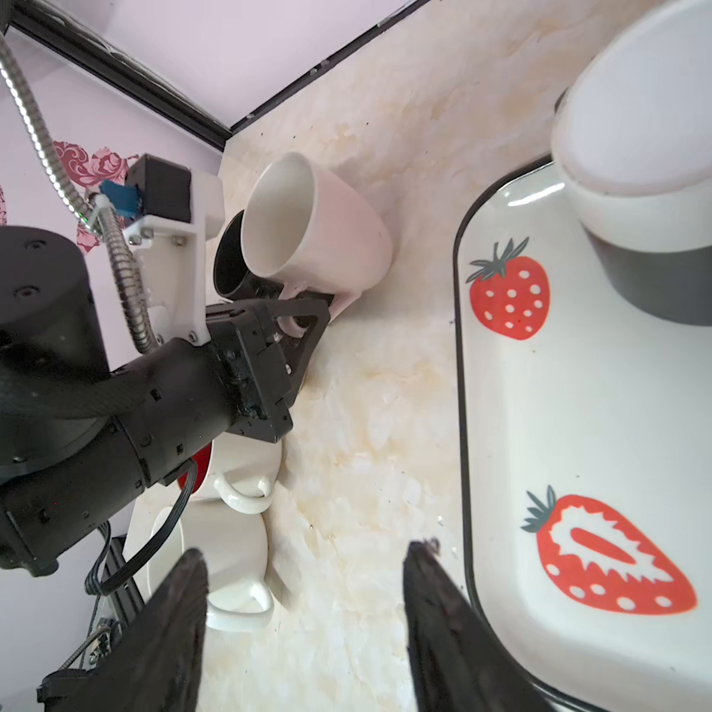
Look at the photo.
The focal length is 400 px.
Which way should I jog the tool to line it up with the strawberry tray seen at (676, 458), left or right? right
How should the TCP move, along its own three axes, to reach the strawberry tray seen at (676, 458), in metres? 0.170 metres to the right, 0.038 metres down and 0.074 metres forward
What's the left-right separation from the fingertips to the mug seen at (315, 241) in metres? 0.013 metres to the right
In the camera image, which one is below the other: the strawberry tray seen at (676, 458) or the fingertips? the fingertips
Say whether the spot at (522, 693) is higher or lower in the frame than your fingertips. lower
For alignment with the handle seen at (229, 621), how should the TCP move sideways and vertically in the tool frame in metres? 0.054 metres to the left and 0.240 metres down
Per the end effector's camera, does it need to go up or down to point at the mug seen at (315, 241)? up
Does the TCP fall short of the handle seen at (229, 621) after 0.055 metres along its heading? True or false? true
